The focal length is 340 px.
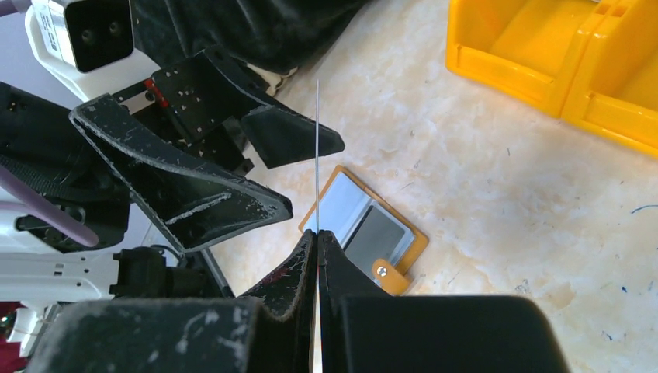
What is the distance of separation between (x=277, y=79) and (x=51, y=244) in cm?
36.5

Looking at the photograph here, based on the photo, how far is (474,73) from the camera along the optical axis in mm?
310

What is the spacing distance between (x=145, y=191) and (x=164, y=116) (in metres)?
0.060

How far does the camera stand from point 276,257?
48.1cm

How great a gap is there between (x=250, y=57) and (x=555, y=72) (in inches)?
14.39

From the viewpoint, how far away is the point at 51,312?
1126mm

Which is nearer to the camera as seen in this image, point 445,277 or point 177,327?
point 177,327

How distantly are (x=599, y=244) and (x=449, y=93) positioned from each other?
0.642 feet

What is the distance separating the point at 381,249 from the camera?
1.164 ft

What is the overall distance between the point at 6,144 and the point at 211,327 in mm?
267

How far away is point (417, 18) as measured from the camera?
0.414 m

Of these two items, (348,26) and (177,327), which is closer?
(177,327)

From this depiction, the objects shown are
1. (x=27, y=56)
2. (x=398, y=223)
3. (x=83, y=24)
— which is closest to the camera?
(x=83, y=24)

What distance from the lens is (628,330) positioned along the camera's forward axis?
22.3 centimetres

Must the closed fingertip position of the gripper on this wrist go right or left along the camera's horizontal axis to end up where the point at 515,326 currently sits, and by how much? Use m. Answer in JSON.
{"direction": "right", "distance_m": 0.022}

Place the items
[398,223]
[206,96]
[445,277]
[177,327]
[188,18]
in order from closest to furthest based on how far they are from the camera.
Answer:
[177,327]
[206,96]
[445,277]
[398,223]
[188,18]

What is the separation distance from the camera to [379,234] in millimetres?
360

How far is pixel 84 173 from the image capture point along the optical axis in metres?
0.252

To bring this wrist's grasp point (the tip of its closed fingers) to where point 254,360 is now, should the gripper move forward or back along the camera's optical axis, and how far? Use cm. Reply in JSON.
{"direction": "back", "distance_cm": 11.8}

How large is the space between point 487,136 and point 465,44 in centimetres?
8.9

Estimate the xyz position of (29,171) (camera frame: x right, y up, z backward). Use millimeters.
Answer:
(-204, 12, -226)

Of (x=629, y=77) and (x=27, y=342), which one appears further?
(x=27, y=342)

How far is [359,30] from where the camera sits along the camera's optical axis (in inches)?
18.97

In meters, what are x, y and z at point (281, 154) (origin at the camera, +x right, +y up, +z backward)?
(-0.036, 0.026, -0.254)

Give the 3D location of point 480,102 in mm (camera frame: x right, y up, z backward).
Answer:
(150, 85, -331)

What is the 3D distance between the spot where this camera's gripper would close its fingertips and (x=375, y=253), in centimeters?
22.1

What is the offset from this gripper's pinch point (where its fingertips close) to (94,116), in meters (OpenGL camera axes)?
(-0.117, 0.058, -0.022)
